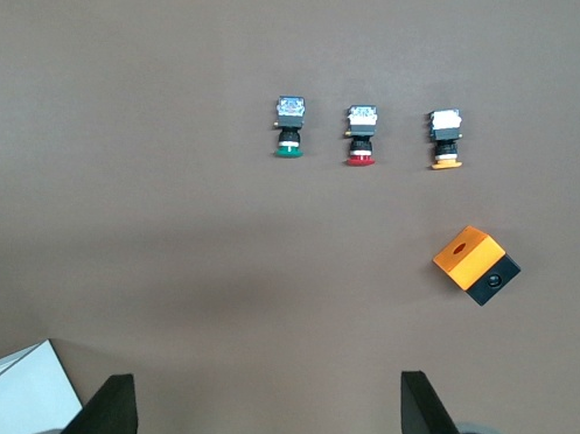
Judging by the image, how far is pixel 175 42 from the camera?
2.027 feet

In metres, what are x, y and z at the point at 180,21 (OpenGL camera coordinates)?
(-0.149, 0.266, -0.613)

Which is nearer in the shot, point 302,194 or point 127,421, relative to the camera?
point 127,421

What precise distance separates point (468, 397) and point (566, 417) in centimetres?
15.7

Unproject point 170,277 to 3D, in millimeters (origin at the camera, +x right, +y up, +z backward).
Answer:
(-176, -89, -672)

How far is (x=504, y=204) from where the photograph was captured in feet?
2.09

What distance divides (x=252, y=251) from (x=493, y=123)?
0.38 metres

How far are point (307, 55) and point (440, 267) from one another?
34.3 centimetres

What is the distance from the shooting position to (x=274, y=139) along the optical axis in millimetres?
634

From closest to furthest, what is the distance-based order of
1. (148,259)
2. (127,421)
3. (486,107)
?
(127,421) → (486,107) → (148,259)

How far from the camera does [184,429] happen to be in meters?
0.71

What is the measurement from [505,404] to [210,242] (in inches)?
20.30

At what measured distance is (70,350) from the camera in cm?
69.6

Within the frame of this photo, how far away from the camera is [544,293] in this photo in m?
0.66

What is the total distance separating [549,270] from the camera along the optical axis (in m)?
0.65

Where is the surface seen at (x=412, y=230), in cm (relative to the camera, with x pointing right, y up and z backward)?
(17.6, -1.9, -64.8)

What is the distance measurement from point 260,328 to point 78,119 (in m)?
0.40

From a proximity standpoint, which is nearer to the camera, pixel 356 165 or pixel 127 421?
pixel 127 421

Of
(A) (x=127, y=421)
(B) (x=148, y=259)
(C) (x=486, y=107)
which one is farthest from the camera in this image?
(B) (x=148, y=259)

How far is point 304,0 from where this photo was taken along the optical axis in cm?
60.2

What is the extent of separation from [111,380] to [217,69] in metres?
0.54

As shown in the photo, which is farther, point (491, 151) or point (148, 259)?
point (148, 259)

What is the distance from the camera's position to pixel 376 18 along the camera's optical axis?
0.60 metres
